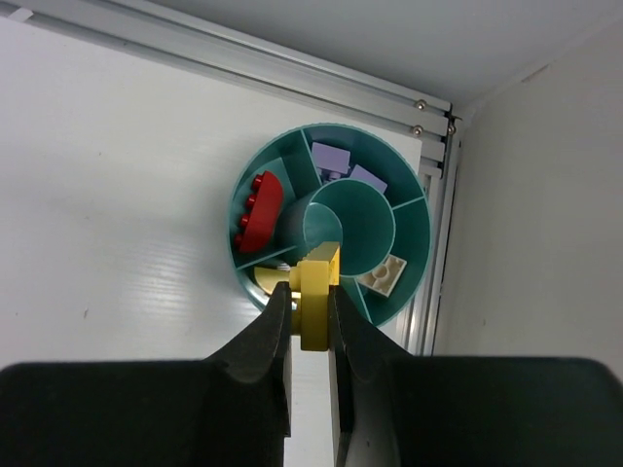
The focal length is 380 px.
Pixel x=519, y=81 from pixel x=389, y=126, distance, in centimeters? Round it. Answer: 13 centimetres
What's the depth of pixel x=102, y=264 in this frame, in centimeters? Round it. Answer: 30 centimetres
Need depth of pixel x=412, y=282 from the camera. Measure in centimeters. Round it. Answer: 28 centimetres
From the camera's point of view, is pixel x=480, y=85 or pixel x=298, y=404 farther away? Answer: pixel x=480, y=85
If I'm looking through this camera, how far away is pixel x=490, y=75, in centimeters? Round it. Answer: 38 centimetres
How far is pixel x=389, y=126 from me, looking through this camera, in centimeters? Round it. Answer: 40 centimetres
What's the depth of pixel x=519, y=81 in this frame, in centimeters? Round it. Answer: 37 centimetres
